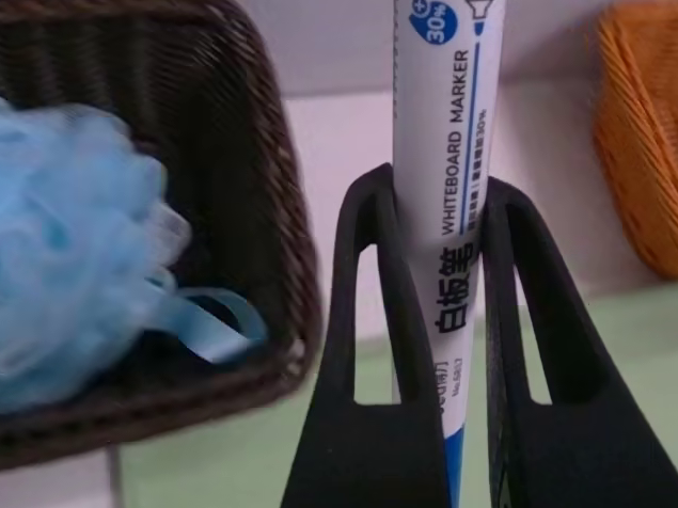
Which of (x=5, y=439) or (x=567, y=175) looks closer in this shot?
(x=5, y=439)

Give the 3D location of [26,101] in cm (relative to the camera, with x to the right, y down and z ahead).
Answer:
(-16.0, -7.9, 35.9)

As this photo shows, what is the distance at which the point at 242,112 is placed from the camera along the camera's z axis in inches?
13.06

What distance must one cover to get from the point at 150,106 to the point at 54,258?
144 mm

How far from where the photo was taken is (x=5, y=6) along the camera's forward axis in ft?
1.013

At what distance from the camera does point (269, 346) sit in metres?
0.290

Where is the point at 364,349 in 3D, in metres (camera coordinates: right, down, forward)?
(0.015, 0.052, 0.382)

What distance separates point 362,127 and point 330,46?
0.064 metres

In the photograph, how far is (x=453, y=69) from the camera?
3.13 inches

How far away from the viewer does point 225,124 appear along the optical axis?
35.3cm

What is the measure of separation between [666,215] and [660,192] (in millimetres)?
13

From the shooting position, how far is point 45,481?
0.341 m

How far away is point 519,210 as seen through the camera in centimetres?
9.3

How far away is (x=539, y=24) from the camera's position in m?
0.420

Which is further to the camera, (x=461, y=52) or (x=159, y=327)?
(x=159, y=327)

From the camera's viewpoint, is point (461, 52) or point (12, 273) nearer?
point (461, 52)

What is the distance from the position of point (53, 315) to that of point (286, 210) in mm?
102

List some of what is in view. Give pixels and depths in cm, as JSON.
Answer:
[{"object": "white marker pen", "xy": [451, 93], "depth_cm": 8.1}]
